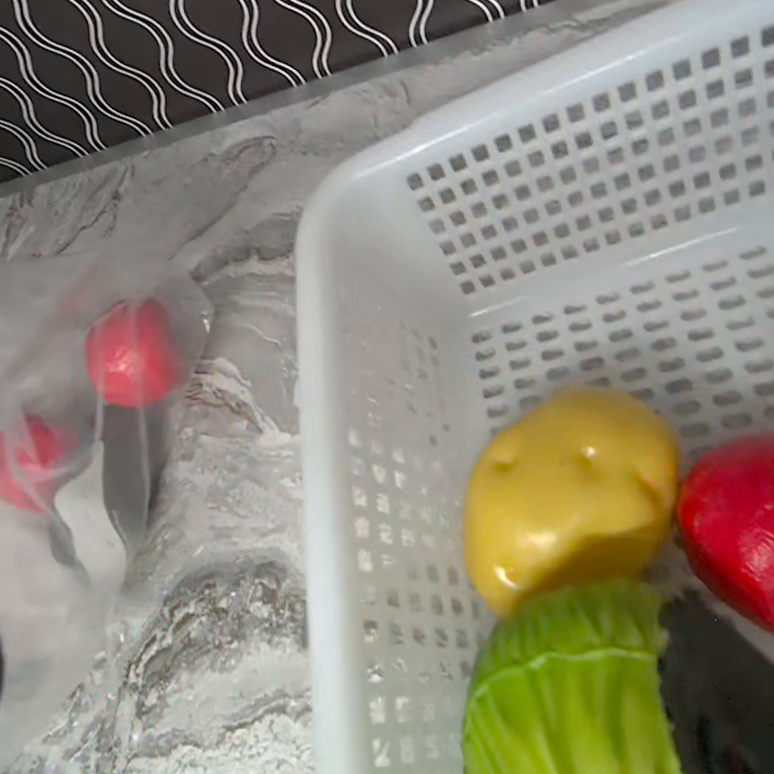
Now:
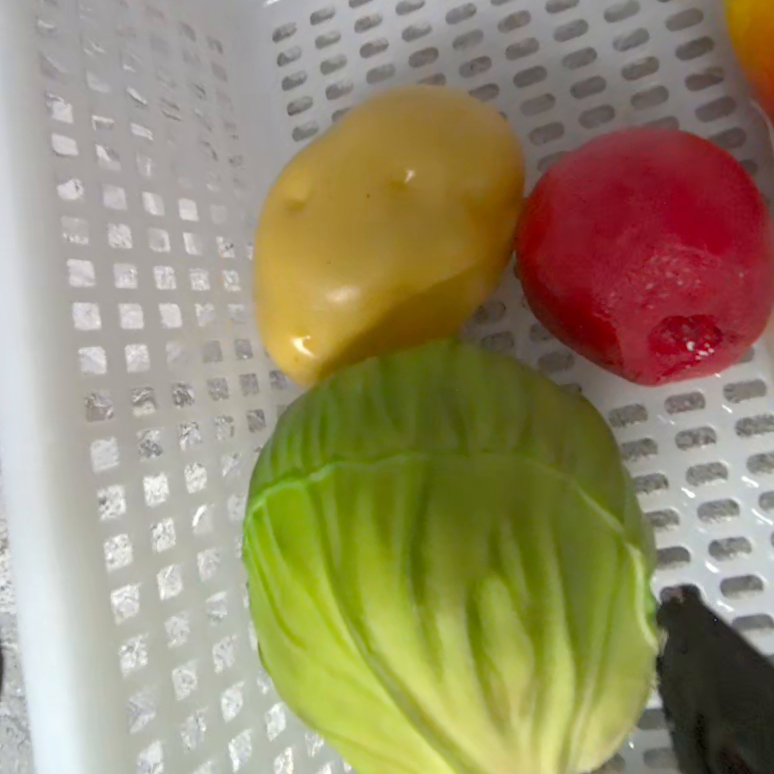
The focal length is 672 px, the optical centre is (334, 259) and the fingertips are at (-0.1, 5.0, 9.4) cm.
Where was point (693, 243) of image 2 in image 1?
out of view
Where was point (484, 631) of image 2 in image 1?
out of view
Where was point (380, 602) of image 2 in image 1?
[589, 760]
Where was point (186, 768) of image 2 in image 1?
out of view
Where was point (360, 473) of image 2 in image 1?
[568, 662]
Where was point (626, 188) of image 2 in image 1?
[764, 481]
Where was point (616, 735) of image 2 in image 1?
out of view
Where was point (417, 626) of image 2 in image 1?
out of view
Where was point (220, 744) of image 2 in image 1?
out of view
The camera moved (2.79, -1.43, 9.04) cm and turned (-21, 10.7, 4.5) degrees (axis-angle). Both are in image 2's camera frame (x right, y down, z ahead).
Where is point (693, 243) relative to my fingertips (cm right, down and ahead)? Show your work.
In image 1: out of view, so can't triangulate
Depth by eye ≈ 14.8 cm
Right of the camera = (x − centre x) × depth / focal length = (693 − 334) × 14.8 / 672 = 7.9 cm
Down from the camera = (y − centre y) × depth / focal length = (243 − 259) × 14.8 / 672 = -0.4 cm
From the fingertips = (right, down, depth) − fingertips = (7.9, -0.4, 14.8) − (-0.1, 5.0, 9.4) = (8.0, -5.4, 5.4) cm
Between the fingers? no
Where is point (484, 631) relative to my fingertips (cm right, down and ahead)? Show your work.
In image 1: out of view, so can't triangulate
Depth by eye ≈ 12.4 cm
Right of the camera ≈ 2.8 cm
Down from the camera ≈ 6.4 cm
From the fingertips = (right, down, depth) − fingertips = (2.8, 6.4, 12.4) − (-0.1, 5.0, 9.4) = (2.9, 1.4, 3.0) cm
Between the fingers? no
